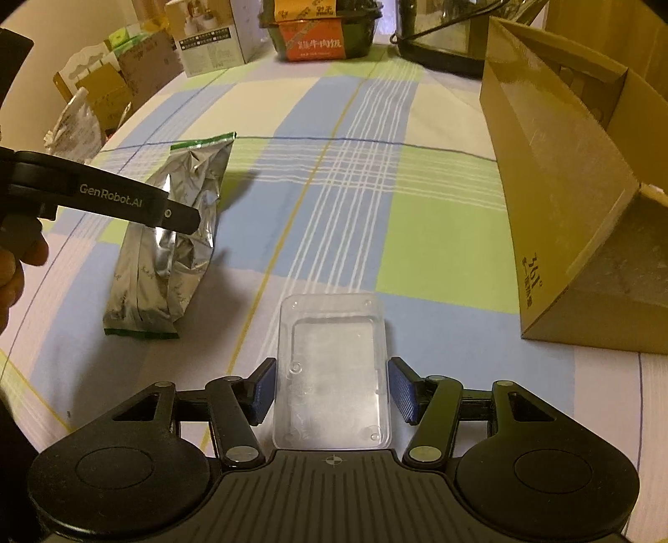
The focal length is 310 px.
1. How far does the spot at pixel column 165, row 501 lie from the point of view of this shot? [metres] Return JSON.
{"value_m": 0.039}
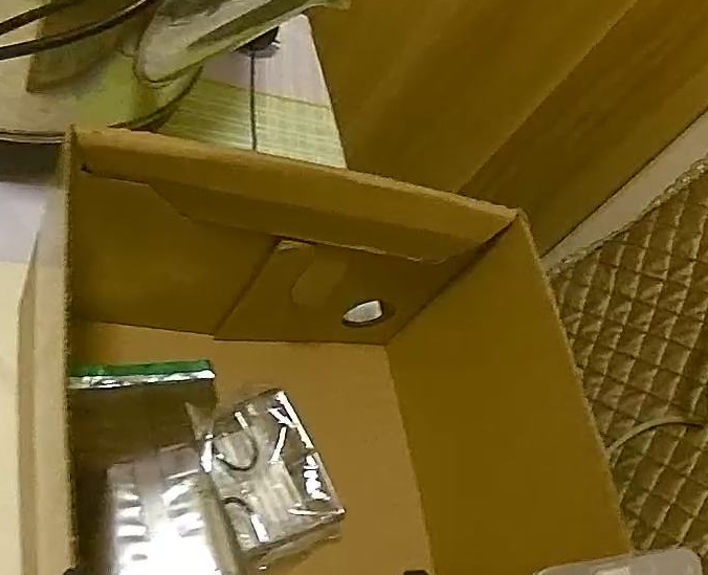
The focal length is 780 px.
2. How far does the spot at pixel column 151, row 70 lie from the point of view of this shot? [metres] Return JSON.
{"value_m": 0.364}
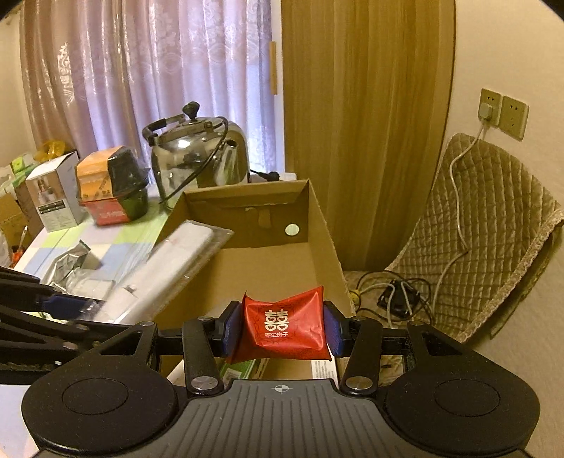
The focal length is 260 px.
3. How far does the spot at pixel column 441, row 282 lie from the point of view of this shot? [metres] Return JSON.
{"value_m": 0.623}
